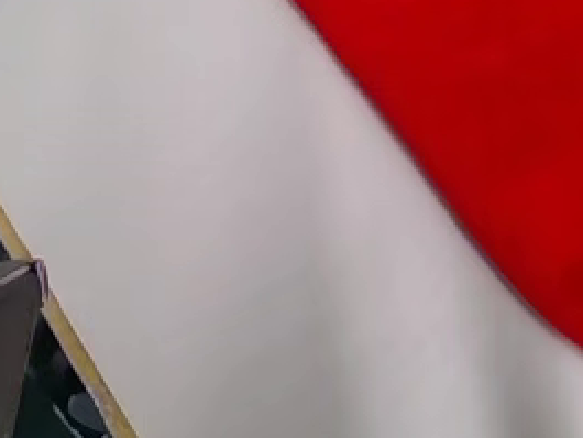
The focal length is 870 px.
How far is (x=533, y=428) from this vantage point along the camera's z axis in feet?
0.496

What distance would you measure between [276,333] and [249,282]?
12mm

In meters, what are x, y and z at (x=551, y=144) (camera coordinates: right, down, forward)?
(0.055, -0.016, 0.181)

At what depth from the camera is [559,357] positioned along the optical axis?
0.156 metres

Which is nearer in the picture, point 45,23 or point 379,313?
point 379,313

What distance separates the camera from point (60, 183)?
0.644 ft

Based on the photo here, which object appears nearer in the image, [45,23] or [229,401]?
[229,401]

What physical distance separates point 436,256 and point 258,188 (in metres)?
0.041

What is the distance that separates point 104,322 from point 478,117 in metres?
0.091

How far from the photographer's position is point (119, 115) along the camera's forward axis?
0.655 ft

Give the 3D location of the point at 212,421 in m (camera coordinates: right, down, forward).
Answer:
(-0.015, 0.038, 0.165)

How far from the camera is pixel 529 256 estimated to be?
0.559 ft

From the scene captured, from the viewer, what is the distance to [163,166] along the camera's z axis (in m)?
0.191

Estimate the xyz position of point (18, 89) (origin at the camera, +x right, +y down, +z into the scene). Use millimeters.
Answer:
(-67, -32, 210)

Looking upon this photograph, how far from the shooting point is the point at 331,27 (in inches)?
7.91

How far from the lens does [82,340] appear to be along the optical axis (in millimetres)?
179

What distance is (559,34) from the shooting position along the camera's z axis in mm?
191

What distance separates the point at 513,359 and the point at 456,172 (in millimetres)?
43

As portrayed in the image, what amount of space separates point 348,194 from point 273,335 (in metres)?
0.032

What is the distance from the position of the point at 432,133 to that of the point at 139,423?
3.36 inches
